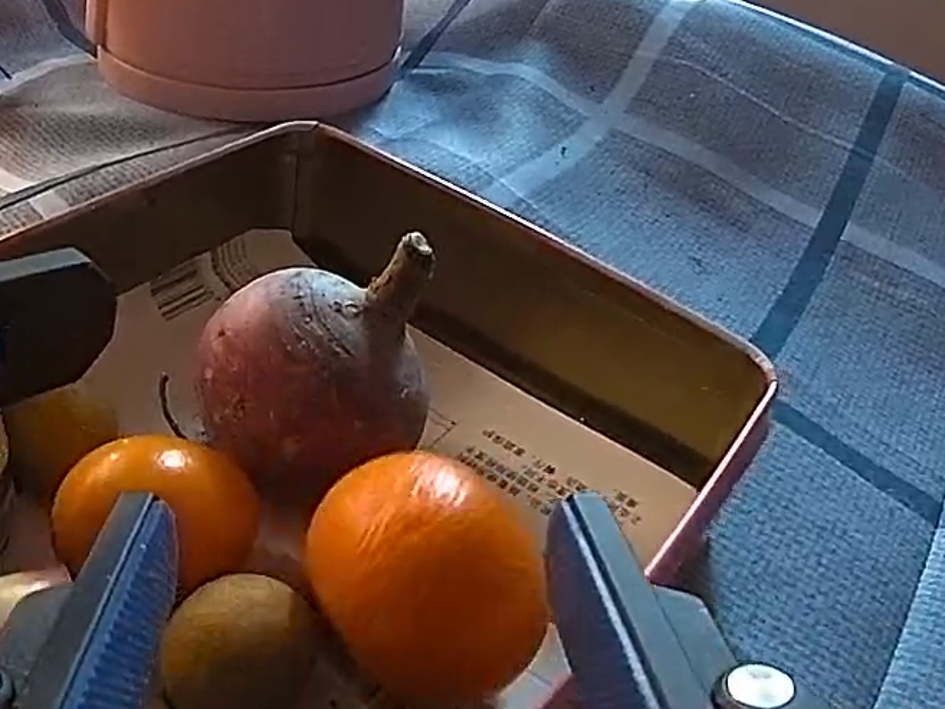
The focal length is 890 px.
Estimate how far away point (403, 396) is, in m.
0.177
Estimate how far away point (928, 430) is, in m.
0.234
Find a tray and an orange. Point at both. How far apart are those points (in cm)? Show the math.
Tray: pixel (692, 430), depth ≈ 20.0 cm
Orange: pixel (426, 574), depth ≈ 13.3 cm
Gap across the image ≈ 7.1 cm
Depth gap = 20.0 - 13.3 = 6.7 cm
Distance = √(gap across the image² + depth gap²) = √(7.1² + 6.7²) = 9.8 cm
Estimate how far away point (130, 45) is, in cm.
34.7
